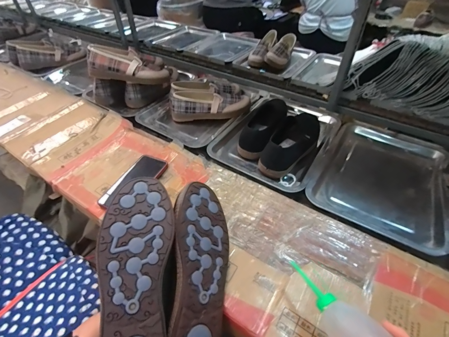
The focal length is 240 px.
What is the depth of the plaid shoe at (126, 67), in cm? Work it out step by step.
Edge pixels: (86, 60), (176, 72)
True size across the line of sight ≈ 29.1 cm
Size in pixels = √((176 - 86)² + (72 - 60)²) = 91 px
Distance = focal length × true size / size in pixels = 240 × 29.1 / 91 = 76.7 cm
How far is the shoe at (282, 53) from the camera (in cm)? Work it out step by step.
Edge pixels: (291, 33), (273, 68)
True size across the line of sight ≈ 17.5 cm
Size in pixels = √((291 - 273)² + (68 - 33)²) = 39 px
Distance = focal length × true size / size in pixels = 240 × 17.5 / 39 = 107.7 cm
